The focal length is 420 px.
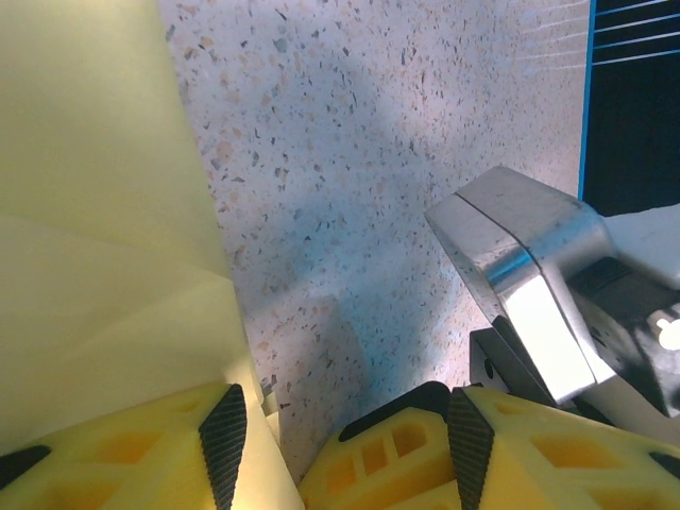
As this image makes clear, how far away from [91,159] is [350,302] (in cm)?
8.8

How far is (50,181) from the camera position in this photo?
0.222 ft

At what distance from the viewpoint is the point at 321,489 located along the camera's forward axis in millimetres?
121

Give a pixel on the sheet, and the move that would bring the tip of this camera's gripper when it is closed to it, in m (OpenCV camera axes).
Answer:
(96, 213), offset (-0.045, -0.042, -0.020)

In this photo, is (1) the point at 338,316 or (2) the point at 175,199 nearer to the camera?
(2) the point at 175,199

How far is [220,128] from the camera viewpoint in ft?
0.305

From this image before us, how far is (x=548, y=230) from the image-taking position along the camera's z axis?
0.074m

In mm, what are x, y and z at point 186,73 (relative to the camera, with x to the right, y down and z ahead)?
(-32, -37, 85)

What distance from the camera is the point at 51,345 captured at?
2.70 inches

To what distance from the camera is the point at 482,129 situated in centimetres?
22.0

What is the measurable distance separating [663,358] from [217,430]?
7.9cm

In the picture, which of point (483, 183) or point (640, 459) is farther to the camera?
point (483, 183)

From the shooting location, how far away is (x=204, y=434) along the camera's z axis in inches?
2.84

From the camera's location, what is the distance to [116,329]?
77 millimetres

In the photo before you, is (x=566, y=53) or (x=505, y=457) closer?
(x=505, y=457)

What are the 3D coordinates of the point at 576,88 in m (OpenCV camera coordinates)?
(0.236, -0.165, 0.409)

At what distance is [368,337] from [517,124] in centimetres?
19.6

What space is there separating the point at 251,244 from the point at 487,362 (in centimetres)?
8.9
